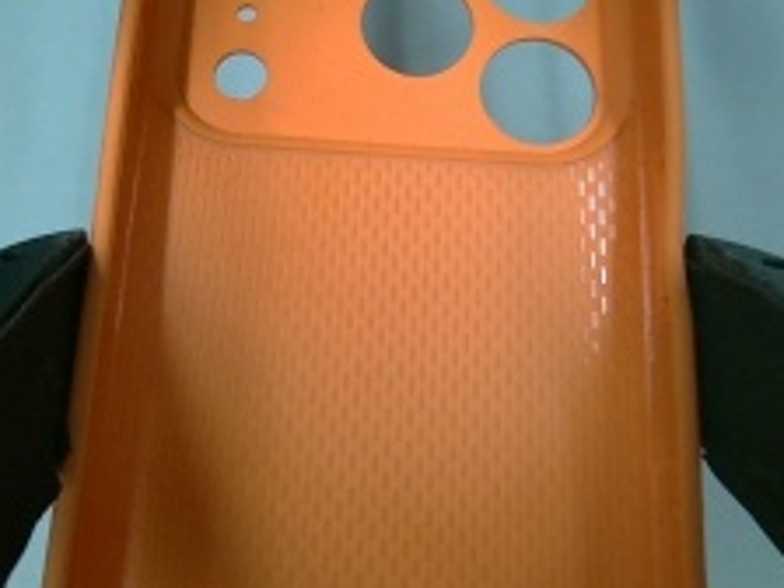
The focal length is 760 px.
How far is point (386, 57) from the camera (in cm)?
19.5
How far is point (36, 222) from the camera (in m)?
0.19
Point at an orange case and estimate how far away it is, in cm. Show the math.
Pixel: (404, 376)
Edges: (96, 229), (680, 229)
Apparent size = 680 - 96 = 584 px
Physical size ≈ 6.7 cm
Distance = focal length * physical size / apparent size = 760 * 6.7 / 584 = 8.7 cm
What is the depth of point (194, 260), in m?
0.09
